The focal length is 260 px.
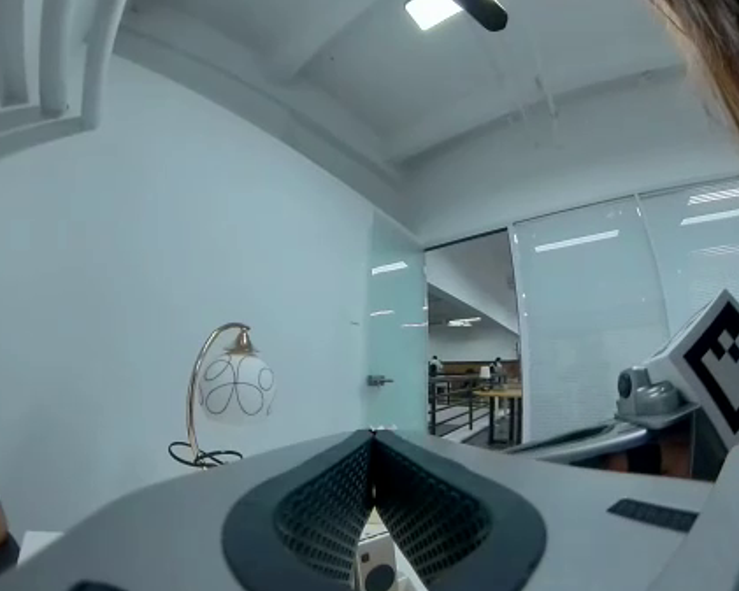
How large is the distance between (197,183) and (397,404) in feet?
6.576

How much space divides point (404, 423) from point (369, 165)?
2461mm

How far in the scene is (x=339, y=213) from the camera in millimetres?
1891

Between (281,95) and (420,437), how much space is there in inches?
97.14

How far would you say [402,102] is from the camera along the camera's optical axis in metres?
2.264

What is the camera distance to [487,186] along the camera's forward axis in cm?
238.3

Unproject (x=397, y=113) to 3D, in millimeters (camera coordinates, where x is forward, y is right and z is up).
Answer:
(2403, 284, 1873)

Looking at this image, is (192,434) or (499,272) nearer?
(192,434)

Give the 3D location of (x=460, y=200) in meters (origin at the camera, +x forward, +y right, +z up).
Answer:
(2.546, 0.929, 0.975)

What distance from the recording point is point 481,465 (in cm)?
7.0

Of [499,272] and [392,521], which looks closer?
[392,521]

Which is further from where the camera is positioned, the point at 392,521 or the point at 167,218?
the point at 167,218

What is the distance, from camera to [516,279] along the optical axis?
2.067 meters

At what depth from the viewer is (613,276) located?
1.560m

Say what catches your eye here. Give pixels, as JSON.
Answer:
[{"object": "remote", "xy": [376, 570]}]

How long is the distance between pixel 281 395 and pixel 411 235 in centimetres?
193.6

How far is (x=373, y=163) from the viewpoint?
2572mm

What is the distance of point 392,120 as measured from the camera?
249.2 cm
